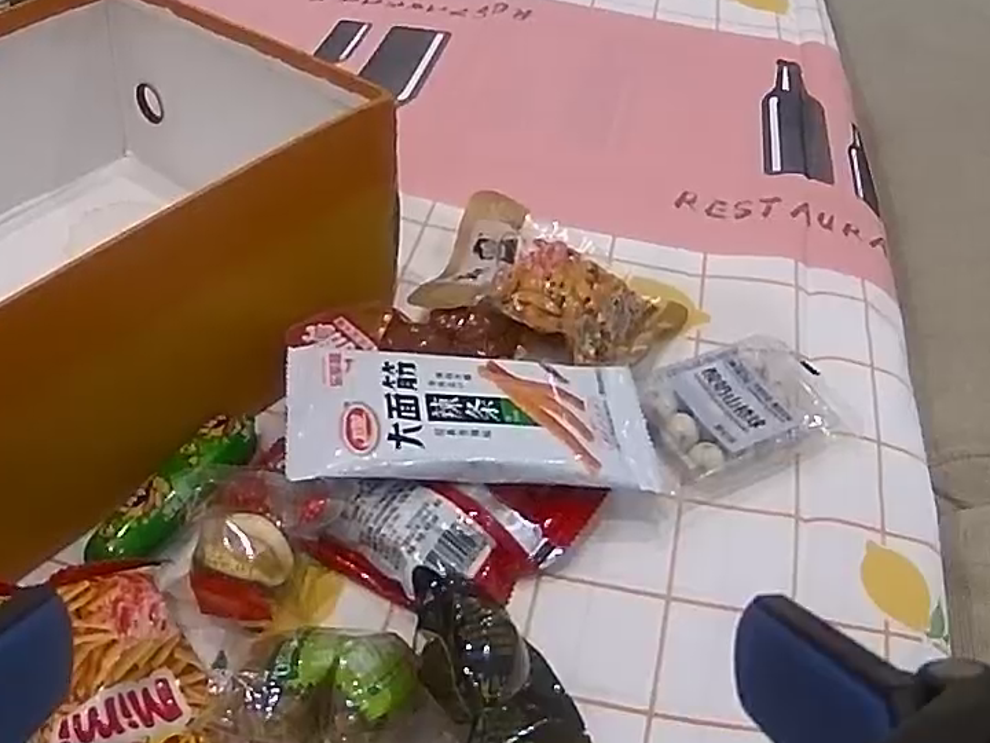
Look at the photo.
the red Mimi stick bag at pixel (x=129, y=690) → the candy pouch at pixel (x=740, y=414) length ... 265 mm
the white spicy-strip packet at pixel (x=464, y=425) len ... 142 mm
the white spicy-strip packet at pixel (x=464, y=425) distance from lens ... 381 mm
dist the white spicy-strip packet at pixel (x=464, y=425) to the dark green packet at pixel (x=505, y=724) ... 116 mm
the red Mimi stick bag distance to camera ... 294 mm
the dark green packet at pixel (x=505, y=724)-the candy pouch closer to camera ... the dark green packet
